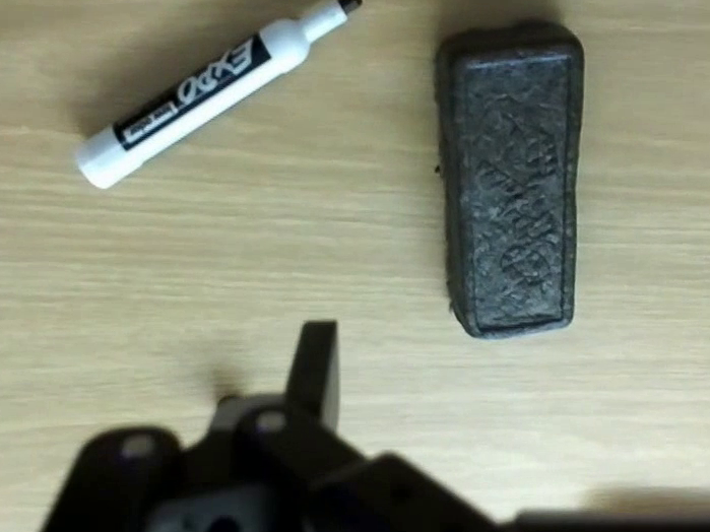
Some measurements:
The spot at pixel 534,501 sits 0.405 metres from the camera.
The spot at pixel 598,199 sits 0.316 metres from the camera.
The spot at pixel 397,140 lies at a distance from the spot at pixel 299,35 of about 0.058 metres.
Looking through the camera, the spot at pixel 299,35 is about 0.265 metres away.
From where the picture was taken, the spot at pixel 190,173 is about 0.296 metres away.
